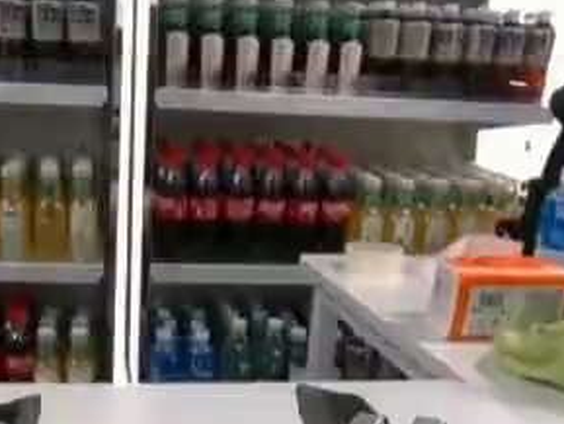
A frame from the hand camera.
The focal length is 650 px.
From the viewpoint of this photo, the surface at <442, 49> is 1474 mm away.
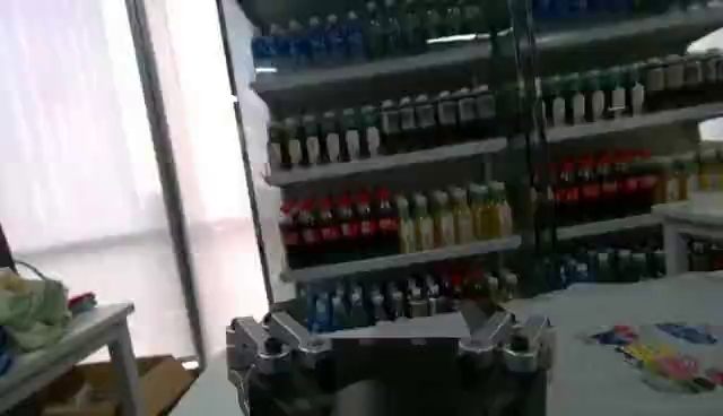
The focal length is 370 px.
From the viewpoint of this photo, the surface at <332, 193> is 1598 mm away.
